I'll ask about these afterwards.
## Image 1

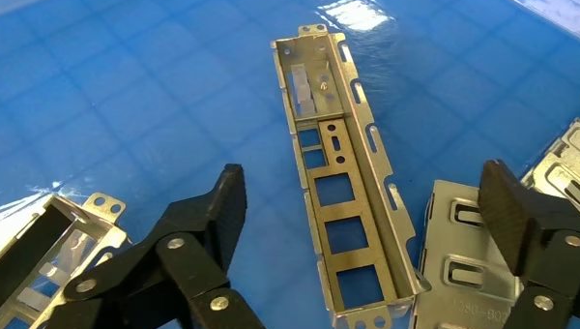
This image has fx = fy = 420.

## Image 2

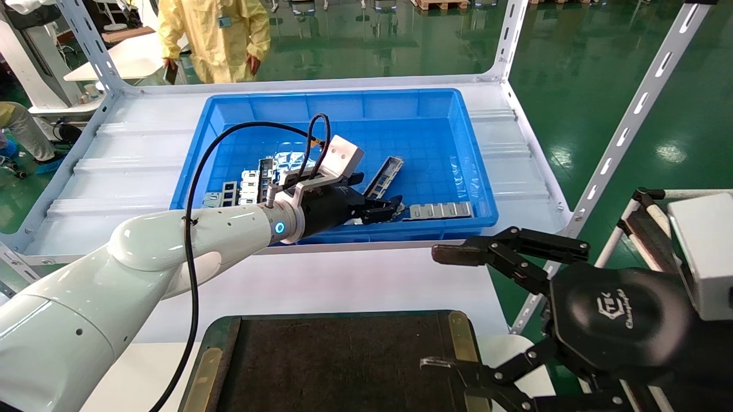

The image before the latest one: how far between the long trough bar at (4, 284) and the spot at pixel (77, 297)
8.1 cm
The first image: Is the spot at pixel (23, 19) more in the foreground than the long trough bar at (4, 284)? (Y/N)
N
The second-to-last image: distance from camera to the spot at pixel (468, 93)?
21.6 cm
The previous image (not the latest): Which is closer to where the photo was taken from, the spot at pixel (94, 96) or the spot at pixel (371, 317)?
The spot at pixel (371, 317)
